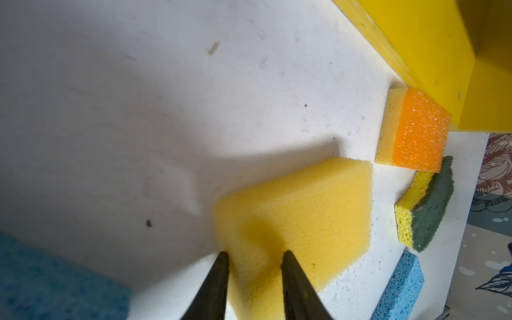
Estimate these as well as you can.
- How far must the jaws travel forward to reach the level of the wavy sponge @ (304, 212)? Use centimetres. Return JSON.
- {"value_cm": 1.5}
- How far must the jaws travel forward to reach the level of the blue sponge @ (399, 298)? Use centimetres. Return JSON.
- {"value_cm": 6.5}
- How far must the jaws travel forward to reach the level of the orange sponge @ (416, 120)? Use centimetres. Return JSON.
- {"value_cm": 10.5}
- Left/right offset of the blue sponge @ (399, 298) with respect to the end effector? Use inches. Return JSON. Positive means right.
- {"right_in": 7.2}
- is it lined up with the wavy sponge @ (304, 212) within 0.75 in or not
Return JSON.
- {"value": false}
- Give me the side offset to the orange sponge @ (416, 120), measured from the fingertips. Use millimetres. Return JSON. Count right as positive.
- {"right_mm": 155}
